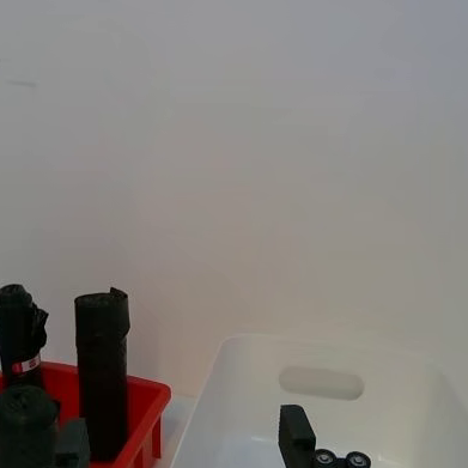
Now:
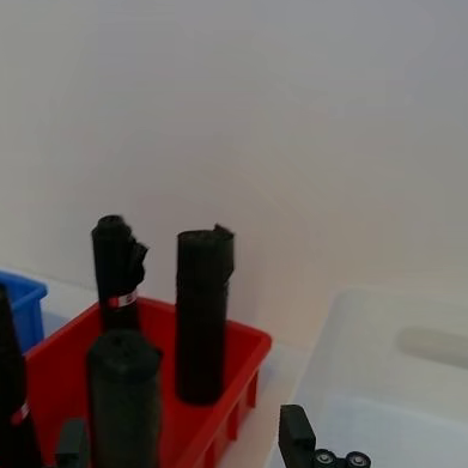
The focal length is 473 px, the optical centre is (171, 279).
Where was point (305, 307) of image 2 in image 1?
[201, 358]
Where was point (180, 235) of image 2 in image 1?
[76, 299]
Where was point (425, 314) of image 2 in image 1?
[298, 353]
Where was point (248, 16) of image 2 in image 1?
[128, 106]
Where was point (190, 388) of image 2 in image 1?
[96, 445]
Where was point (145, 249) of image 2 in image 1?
[45, 314]
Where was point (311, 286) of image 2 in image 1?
[204, 339]
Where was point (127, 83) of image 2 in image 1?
[23, 162]
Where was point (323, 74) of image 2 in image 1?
[195, 155]
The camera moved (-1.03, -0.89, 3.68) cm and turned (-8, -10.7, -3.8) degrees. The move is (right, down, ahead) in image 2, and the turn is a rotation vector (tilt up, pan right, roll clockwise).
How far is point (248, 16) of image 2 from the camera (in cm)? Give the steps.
In image 1: (128, 106)
Lens distortion: small
With the camera's turn undone = (128, 106) rotated by (8, 10.7, 3.8) degrees = (231, 26)
Disparity in x = 231 − 248 = -17 px
Pixels from centre = 231 − 171 = 60 px
Depth = (focal length × move right − pixels from centre × move ahead) / disparity = (473 × (-1.03) − 60 × 3.68) / (-17) = (-487.19 − 220.8) / (-17) = -707.99 / (-17) = 41.6 cm
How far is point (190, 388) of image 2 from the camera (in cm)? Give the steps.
In image 1: (96, 445)
Lens distortion: small
With the camera's turn undone = (96, 445) rotated by (8, 10.7, 3.8) degrees = (178, 370)
Disparity in y = 370 − 388 = -18 px
Pixels from centre = 370 − 279 = 91 px
Depth = (focal length × move down − pixels from centre × move ahead) / disparity = (473 × (-0.89) − 91 × 3.68) / (-18) = (-420.97 − 334.88) / (-18) = -755.85 / (-18) = 42.0 cm
